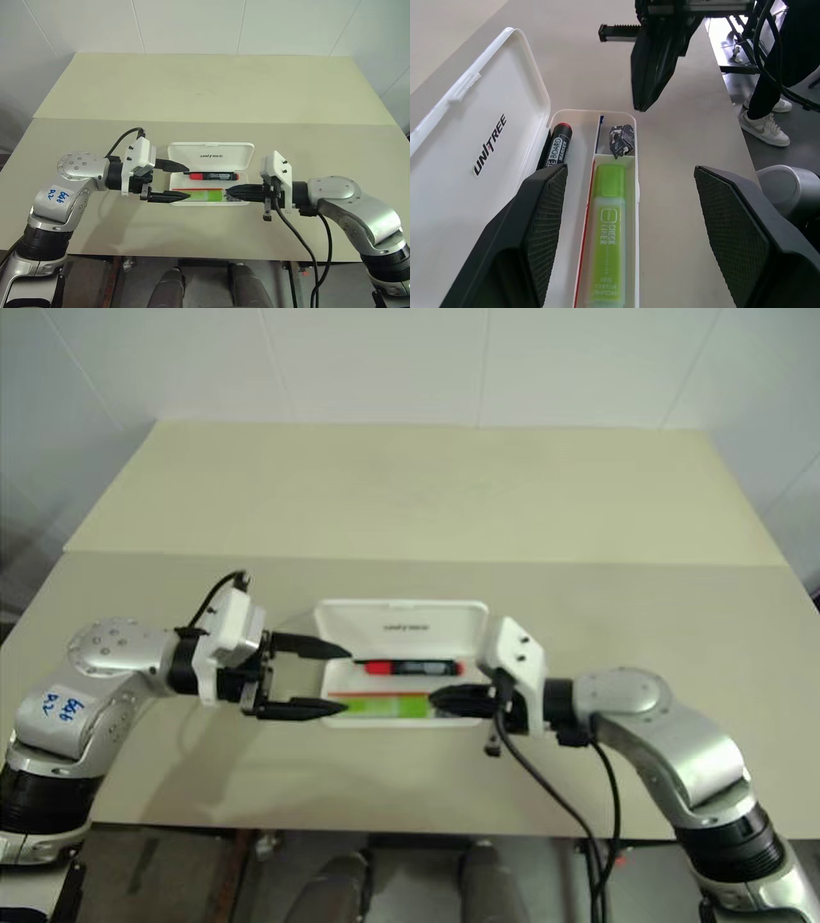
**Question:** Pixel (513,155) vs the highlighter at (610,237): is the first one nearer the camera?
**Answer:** nope

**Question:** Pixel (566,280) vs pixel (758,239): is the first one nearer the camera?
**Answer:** nope

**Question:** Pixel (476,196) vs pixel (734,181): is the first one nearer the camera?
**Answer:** nope

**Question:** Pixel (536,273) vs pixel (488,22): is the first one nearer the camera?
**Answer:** yep

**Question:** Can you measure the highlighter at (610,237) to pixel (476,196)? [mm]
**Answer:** 85 millimetres

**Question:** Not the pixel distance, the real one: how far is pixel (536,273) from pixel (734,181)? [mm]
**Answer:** 64 millimetres

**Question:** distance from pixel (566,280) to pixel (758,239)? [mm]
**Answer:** 142 millimetres

